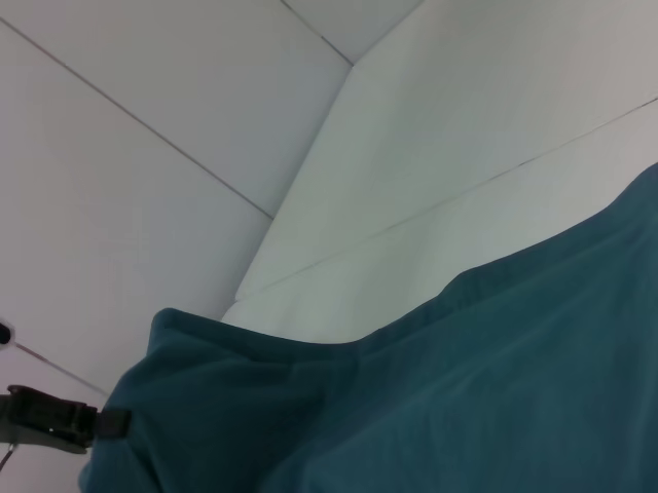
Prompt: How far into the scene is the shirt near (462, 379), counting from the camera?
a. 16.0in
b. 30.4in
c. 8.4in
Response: a

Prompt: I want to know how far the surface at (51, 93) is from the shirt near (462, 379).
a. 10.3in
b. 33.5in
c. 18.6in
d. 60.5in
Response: b

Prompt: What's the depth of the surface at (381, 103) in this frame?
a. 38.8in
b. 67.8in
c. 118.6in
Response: a

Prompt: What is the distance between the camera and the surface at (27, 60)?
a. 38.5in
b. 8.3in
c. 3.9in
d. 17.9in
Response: a

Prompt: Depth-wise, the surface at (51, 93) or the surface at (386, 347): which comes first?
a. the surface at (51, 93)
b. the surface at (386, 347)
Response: b

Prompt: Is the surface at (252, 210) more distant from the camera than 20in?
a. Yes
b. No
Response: a

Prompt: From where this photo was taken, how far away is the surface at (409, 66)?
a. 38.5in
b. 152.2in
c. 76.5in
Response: a

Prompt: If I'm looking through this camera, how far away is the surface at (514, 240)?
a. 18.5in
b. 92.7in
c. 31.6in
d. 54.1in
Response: a

